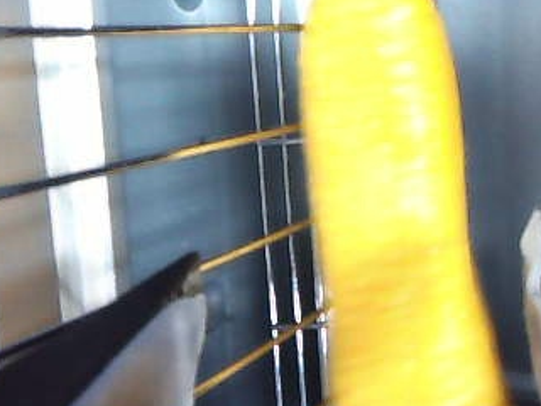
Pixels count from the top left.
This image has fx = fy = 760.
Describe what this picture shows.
A blurry close-up shows a long yellow object that looks like an ear of corn in front of metal wires and a blue-grey surface, with part of a gripper at the edge.
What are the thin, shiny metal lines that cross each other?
They look like the bars of a wire rack.
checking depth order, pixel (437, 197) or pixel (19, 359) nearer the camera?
pixel (19, 359)
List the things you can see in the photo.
Yellow corn-like object, wire rack, dark gripper finger, grey surfaces
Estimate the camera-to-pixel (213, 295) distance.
28.2 centimeters
